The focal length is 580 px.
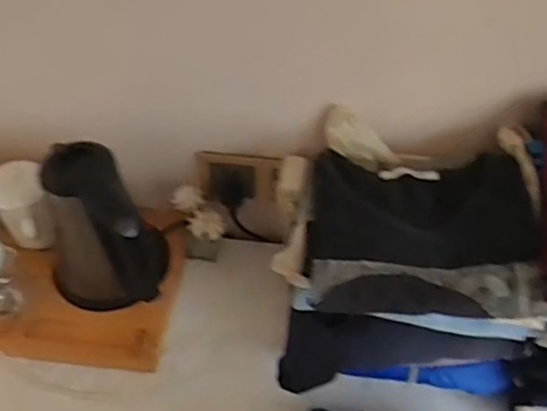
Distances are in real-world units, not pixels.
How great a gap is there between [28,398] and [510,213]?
1.825 feet

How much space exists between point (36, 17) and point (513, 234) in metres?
0.847

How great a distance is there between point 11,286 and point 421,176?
0.496 metres

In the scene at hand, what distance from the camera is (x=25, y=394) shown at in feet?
2.176

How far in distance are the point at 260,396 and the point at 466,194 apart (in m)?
0.357

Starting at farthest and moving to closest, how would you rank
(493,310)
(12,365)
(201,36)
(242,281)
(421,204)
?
(201,36) → (242,281) → (12,365) → (421,204) → (493,310)

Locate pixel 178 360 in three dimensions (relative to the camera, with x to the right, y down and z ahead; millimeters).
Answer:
(-116, 190, 717)

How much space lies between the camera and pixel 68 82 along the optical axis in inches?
40.56

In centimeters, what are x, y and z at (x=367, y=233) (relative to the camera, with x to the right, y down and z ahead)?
(9.3, 2.8, 56.8)

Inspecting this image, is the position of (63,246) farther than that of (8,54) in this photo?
No

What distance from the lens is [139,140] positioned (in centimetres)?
105.1

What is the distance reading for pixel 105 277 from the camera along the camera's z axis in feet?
2.323

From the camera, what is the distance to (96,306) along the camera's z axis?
724 mm

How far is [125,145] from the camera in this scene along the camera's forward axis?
1059 millimetres

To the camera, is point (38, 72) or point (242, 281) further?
point (38, 72)

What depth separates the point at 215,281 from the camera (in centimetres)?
77.8

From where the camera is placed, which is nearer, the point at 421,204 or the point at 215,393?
the point at 421,204

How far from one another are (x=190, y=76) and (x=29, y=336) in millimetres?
517

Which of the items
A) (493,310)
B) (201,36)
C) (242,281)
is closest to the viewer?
(493,310)

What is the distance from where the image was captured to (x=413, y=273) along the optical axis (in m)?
0.542

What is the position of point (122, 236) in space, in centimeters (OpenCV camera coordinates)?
(-15.6, 3.2, 60.5)

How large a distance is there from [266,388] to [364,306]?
251 millimetres

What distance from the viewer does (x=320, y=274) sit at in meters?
0.540
